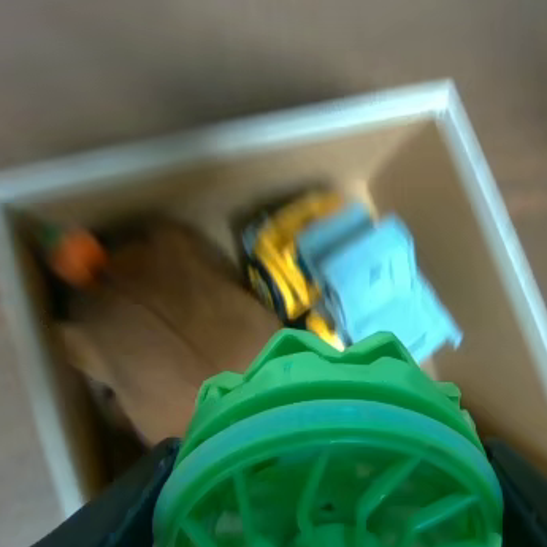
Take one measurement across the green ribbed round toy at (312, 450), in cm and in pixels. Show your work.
Real size ≈ 4.3 cm
Edge pixels: (181, 450), (482, 450)
Apparent size = 482 - 181 = 301 px
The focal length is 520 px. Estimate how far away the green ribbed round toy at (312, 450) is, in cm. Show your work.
Distance from the camera = focal length * real size / apparent size = 520 * 4.3 / 301 = 7.4 cm
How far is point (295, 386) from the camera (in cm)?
7.3
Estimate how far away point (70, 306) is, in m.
0.206
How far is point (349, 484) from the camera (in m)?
0.072
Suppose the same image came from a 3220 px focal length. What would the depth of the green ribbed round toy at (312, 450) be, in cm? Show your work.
Distance from the camera = focal length * real size / apparent size = 3220 * 4.3 / 301 = 46.0 cm
